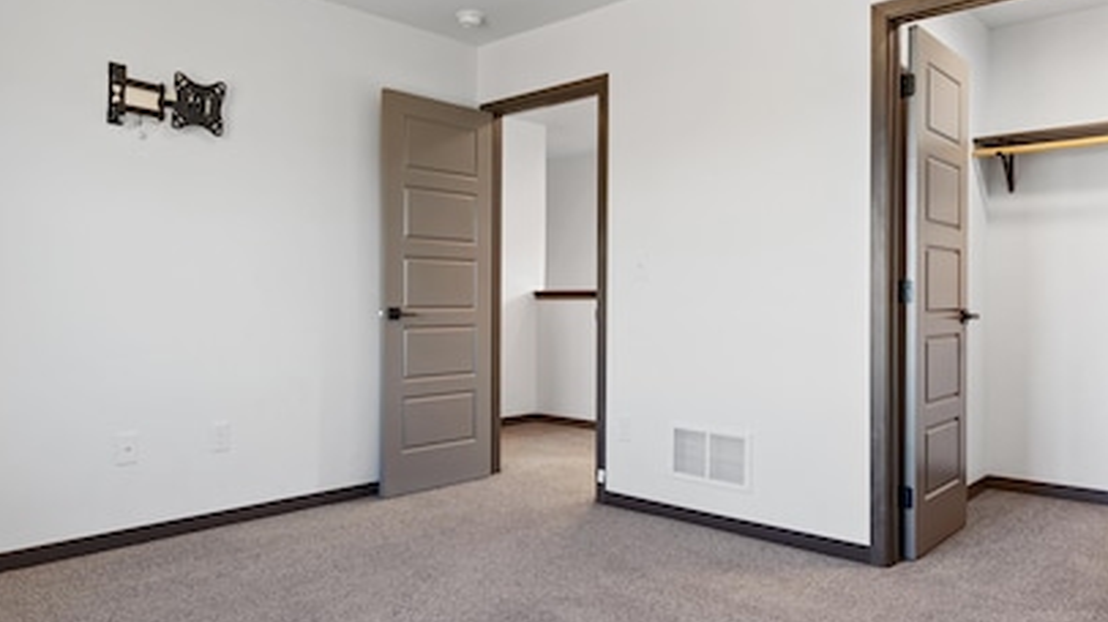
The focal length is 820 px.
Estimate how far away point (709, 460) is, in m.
3.684
